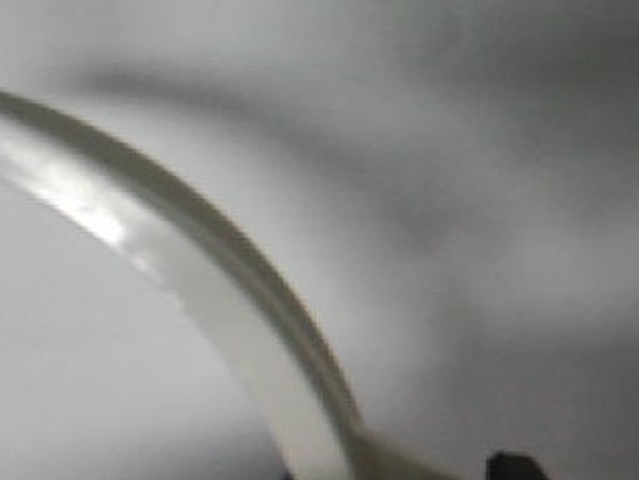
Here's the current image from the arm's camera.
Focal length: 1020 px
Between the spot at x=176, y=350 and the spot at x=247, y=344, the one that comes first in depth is the spot at x=247, y=344.
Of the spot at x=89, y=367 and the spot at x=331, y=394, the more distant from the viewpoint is the spot at x=89, y=367.
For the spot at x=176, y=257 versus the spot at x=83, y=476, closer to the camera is the spot at x=176, y=257.
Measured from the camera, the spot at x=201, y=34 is six inches away.
